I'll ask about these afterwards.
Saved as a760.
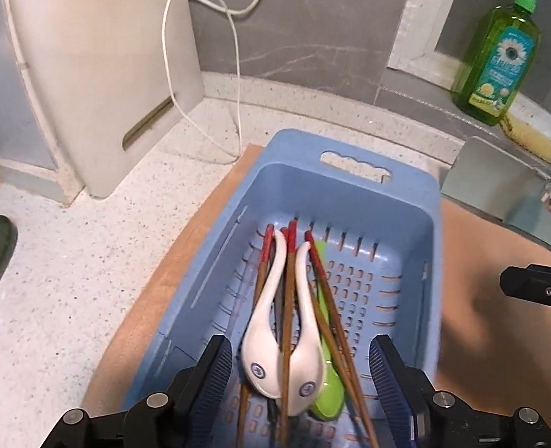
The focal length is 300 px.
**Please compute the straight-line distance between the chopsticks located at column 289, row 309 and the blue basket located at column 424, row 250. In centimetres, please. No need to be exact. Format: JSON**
{"value_cm": 13}

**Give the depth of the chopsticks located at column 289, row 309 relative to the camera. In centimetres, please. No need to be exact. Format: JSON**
{"value_cm": 24}

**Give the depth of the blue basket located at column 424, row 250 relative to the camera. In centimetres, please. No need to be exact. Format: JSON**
{"value_cm": 25}

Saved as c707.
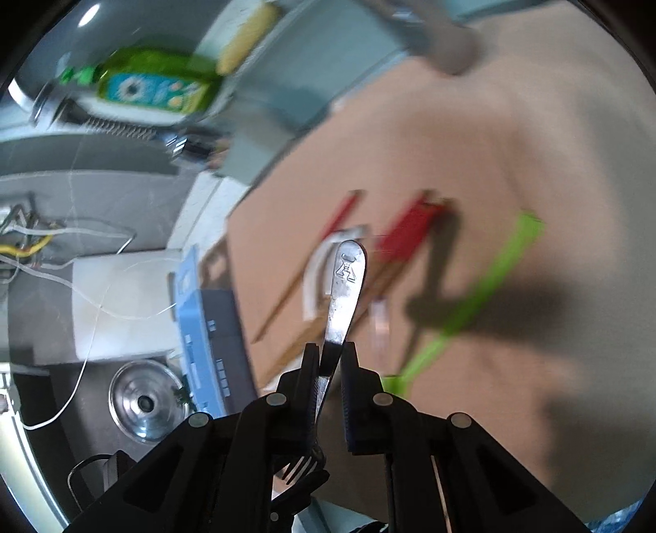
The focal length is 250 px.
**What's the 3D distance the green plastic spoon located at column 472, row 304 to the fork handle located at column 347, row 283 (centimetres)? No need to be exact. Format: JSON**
{"value_cm": 8}

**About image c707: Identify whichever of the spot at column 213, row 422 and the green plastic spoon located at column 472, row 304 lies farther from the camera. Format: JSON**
{"value": "green plastic spoon located at column 472, row 304"}

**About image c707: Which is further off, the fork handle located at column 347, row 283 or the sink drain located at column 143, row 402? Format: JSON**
{"value": "sink drain"}

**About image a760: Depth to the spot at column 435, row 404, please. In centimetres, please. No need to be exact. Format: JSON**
{"value_cm": 6}

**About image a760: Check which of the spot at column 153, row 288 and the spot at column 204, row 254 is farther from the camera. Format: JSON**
{"value": "spot at column 153, row 288"}

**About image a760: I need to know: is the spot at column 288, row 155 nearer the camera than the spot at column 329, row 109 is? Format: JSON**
{"value": true}

